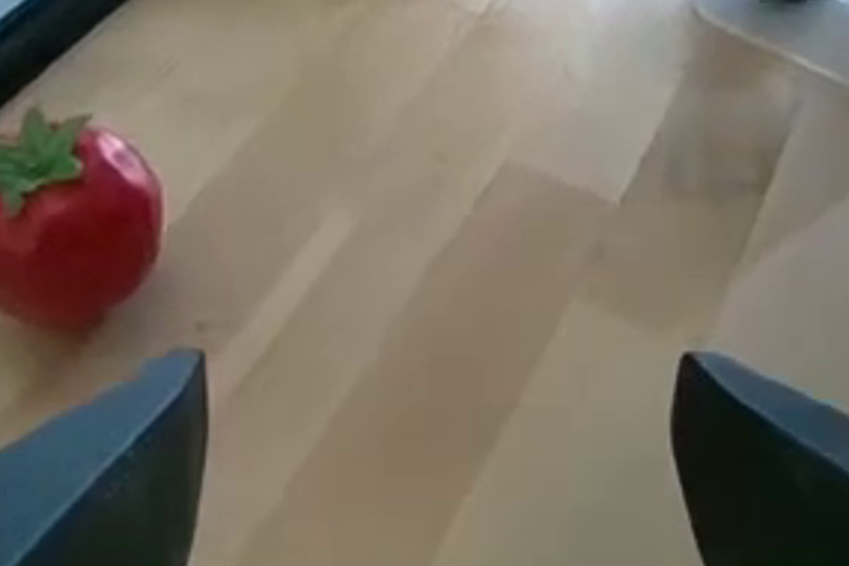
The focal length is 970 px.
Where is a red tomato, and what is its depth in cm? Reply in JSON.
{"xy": [49, 207], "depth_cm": 28.8}
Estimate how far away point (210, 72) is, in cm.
41.3
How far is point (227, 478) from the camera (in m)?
0.297
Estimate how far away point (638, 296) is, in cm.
34.0
